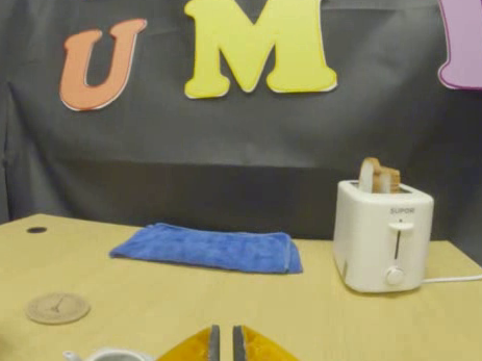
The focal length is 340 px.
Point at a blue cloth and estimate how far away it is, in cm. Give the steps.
Pixel: (208, 249)
Endpoints: (126, 241), (299, 255)
Size in pixels = √((299 − 126)² + (255 − 241)²) = 174 px
Real size ≈ 35.6 cm
Depth = focal length × real size / size in pixels = 340 × 35.6 / 174 = 69.6 cm
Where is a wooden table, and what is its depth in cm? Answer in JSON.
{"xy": [480, 353], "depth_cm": 27.2}
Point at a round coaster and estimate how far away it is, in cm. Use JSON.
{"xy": [57, 308], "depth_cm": 41.5}
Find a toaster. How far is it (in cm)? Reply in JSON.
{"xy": [383, 236], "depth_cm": 44.3}
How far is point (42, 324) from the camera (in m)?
0.374
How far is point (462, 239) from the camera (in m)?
0.624
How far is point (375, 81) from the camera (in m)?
0.599
